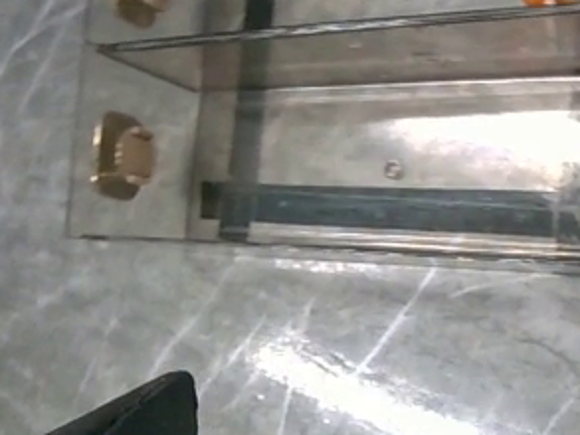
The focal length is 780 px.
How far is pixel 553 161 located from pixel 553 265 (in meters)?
0.040

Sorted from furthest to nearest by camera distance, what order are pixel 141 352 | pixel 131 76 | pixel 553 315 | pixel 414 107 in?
pixel 141 352, pixel 131 76, pixel 414 107, pixel 553 315

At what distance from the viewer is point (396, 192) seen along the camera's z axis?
1.069ft

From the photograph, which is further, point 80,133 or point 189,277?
point 189,277

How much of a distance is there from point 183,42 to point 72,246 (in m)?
0.149

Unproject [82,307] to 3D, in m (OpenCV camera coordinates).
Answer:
(-0.105, 0.047, 0.420)

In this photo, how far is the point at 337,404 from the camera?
0.327 m

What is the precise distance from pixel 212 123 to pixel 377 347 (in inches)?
5.46

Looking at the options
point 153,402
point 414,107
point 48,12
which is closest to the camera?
point 153,402

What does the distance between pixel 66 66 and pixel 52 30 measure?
2.4 centimetres

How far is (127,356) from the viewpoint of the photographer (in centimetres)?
39.8

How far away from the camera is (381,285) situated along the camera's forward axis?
324 mm

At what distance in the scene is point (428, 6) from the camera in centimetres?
33.1

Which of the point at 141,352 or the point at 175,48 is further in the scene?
the point at 141,352

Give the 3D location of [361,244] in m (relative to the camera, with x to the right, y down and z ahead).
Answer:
(0.030, 0.011, 0.332)

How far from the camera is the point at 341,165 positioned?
1.128 feet

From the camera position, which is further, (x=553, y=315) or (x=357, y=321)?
(x=357, y=321)

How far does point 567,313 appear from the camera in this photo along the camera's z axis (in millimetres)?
277

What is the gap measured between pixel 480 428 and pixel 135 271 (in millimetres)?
194

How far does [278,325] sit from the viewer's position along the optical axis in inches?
13.78

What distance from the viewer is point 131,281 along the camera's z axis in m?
0.404

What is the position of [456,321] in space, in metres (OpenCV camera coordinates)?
(0.066, 0.041, 0.302)

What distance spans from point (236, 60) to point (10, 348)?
0.215m
